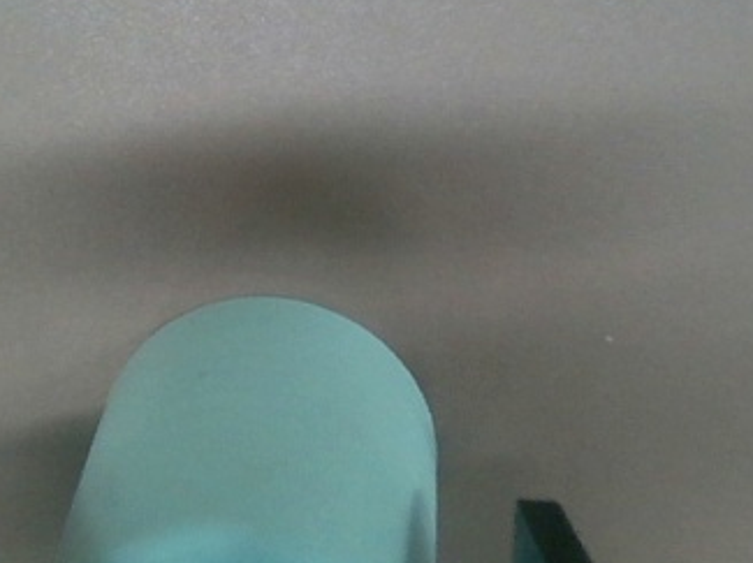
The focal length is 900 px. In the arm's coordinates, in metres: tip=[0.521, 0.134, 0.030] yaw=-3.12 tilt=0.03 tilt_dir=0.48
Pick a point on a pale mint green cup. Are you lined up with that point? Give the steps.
Pale mint green cup: pixel (244, 552)
Spot straight below the gripper: (259, 522)
Error right in the image: about 0.002 m
Error up in the image: about 0.021 m (measured parallel to the ground, though from here the point appears below the landing spot)
Image right, in the arm's axes = (cos(yaw), sin(yaw)) = (cos(-3.12), sin(-3.12)) = (-1.000, -0.022)
Image up, in the arm's axes = (-sin(yaw), cos(yaw)) = (0.022, -1.000)
Move = error right * image right + error up * image up = 0.002 * (-1.000, -0.022) + 0.021 * (0.022, -1.000) = (-0.002, -0.021) m
Goal = tip + move = (0.521, 0.134) + (-0.002, -0.021) = (0.519, 0.113) m
Length of the move = sqrt((-0.002)^2 + (-0.021)^2) = 0.021 m
Lined up (within 0.02 m)? 0.021 >= 0.02, so no
